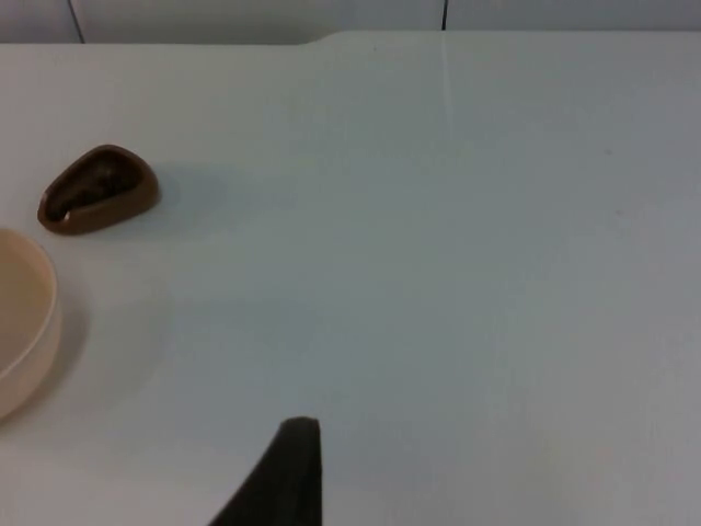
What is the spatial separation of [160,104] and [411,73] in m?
0.248

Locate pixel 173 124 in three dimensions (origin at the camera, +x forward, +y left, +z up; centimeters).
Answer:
(62.4, 16.3, 14.7)

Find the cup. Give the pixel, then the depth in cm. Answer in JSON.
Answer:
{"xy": [100, 190], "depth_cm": 53.0}

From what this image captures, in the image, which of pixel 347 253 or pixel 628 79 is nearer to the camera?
pixel 347 253

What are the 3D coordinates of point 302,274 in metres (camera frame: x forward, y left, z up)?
(0.501, 0.035, 0.006)

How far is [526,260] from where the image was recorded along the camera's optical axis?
1.665 feet

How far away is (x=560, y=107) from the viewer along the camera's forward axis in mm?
634

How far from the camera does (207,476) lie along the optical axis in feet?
1.307

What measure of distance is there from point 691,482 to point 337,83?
466 mm

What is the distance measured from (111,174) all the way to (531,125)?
0.371m

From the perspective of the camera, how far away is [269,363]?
449mm

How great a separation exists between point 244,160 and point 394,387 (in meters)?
0.263

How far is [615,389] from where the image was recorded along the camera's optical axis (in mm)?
433

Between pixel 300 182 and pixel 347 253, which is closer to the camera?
pixel 347 253

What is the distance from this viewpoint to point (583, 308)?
18.76 inches

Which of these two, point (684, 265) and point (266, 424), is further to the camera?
point (684, 265)

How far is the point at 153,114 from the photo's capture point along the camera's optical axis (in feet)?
2.080

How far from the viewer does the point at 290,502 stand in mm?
88
